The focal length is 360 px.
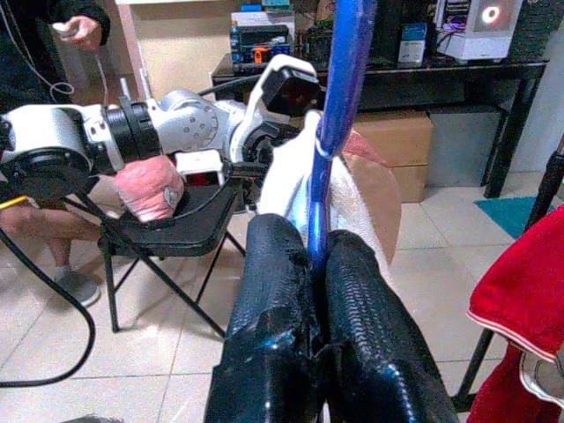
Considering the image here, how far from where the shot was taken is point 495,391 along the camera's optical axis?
59.1 cm

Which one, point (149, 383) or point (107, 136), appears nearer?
point (107, 136)

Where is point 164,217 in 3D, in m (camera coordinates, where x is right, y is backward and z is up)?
(-0.336, -1.054, -0.036)

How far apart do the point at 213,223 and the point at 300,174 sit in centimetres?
94.2

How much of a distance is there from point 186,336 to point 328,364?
1.256 meters

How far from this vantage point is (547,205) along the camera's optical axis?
635mm

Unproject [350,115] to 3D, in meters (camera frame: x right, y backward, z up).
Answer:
(0.015, -0.074, 0.019)

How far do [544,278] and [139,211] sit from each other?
3.124ft

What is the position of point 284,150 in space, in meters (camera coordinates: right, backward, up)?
(0.003, -0.146, 0.023)

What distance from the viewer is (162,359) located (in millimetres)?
1130

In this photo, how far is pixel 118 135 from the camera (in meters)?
0.334

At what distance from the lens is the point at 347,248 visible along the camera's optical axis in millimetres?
79

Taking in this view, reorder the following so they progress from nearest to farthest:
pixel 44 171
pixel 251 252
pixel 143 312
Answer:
1. pixel 251 252
2. pixel 44 171
3. pixel 143 312

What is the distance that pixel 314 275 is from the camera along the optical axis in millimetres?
79

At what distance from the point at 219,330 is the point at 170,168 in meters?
0.536

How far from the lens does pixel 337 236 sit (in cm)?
8.5

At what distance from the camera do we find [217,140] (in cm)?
38.0

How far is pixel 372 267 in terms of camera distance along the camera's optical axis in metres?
0.073

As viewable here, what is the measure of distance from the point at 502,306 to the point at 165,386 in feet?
3.136

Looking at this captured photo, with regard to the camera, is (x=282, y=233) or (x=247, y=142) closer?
(x=282, y=233)

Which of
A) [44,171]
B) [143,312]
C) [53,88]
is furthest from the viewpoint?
[143,312]

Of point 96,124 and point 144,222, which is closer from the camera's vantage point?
point 96,124

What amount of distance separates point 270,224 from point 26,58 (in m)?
1.117
